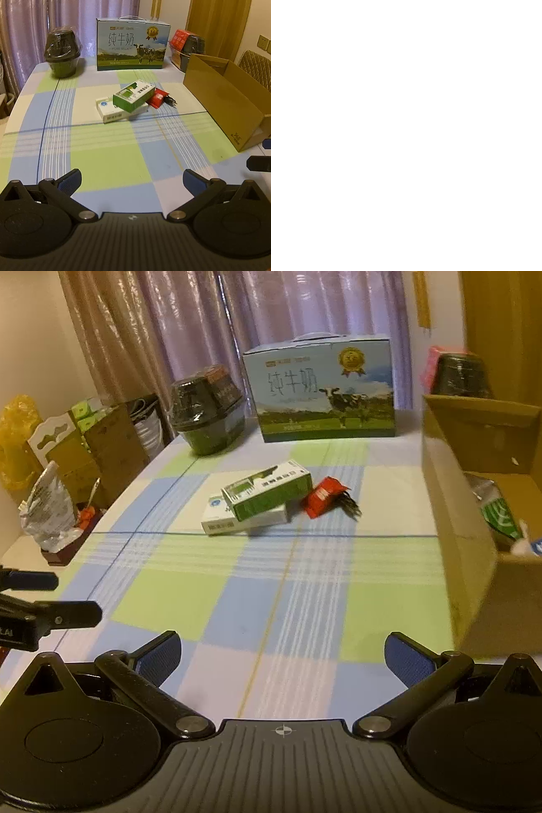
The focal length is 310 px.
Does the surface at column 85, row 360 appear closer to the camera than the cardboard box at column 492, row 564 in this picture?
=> no
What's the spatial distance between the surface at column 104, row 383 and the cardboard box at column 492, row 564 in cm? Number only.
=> 215.9
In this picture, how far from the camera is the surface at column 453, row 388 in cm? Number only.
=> 41.7
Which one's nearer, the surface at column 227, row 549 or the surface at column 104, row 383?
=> surface at column 227, row 549
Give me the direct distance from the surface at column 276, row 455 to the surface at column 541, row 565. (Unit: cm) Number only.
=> 51.1
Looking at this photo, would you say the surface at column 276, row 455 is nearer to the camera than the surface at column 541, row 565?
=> no
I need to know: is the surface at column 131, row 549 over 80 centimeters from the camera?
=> no
